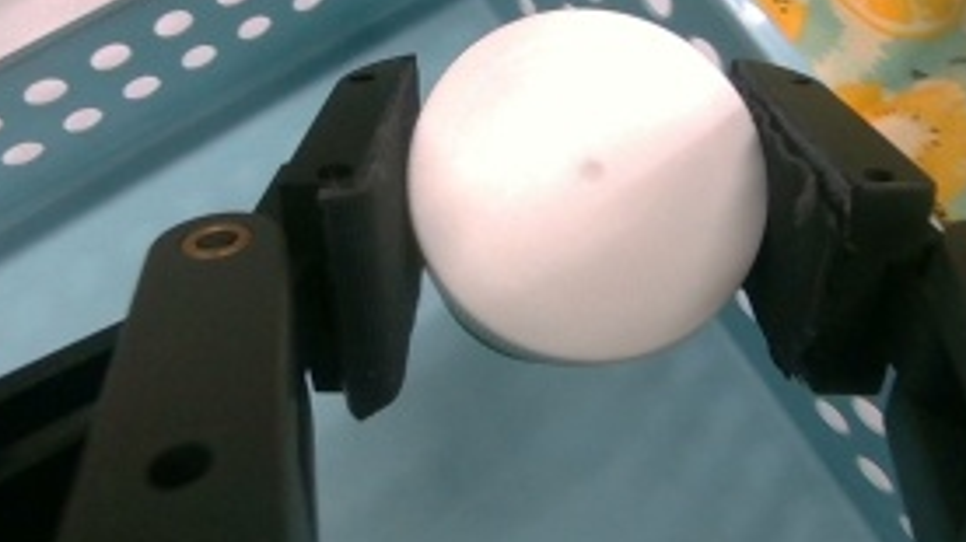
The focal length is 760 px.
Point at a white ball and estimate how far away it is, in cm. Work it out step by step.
Position in the image: (589, 187)
Opposite edges: (411, 187), (764, 187)
Size in the image = 764 - 411 = 353 px
Actual size ~ 4.4 cm
Distance = focal length * actual size / size in the image = 760 * 4.4 / 353 = 9.5 cm
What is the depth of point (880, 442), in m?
0.154
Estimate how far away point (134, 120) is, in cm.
18.3
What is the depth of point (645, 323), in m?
0.089
